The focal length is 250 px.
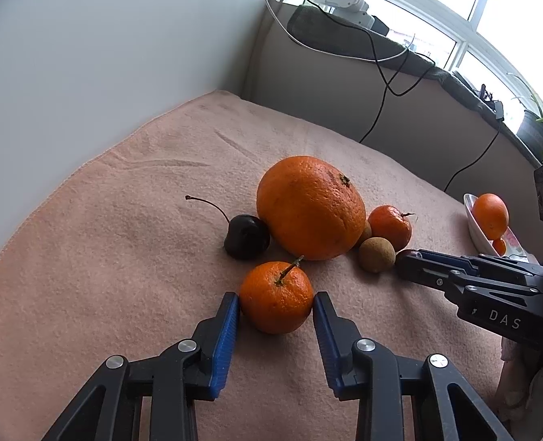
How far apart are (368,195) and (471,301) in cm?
16.8

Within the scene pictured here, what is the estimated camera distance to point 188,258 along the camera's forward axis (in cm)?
13.7

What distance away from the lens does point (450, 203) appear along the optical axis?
0.32 m

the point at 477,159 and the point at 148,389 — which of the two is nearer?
the point at 148,389

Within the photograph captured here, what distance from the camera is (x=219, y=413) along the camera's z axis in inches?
3.24

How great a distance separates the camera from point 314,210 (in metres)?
0.13

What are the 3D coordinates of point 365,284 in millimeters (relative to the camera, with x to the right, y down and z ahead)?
(66, 44, 160)

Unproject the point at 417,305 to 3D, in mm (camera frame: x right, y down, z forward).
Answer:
(111, 63, 156)

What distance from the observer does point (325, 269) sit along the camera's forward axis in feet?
0.53

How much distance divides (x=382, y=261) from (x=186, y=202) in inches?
5.70

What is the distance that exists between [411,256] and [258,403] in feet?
0.47

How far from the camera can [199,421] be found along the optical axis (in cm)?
7.7

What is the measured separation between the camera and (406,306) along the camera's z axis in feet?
0.50

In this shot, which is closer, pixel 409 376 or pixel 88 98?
pixel 409 376

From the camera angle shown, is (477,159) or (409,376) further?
(477,159)

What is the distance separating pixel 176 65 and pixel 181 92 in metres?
0.04

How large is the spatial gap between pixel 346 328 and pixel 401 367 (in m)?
0.03

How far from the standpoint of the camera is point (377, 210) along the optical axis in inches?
7.57

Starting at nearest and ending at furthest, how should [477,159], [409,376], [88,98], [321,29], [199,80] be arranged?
1. [409,376]
2. [88,98]
3. [199,80]
4. [321,29]
5. [477,159]

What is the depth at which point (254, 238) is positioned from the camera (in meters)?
0.14

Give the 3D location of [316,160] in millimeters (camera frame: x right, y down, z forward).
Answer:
(28, -38, 150)

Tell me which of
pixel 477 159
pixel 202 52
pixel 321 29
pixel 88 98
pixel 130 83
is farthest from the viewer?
pixel 477 159

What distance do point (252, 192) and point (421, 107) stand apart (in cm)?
41.7
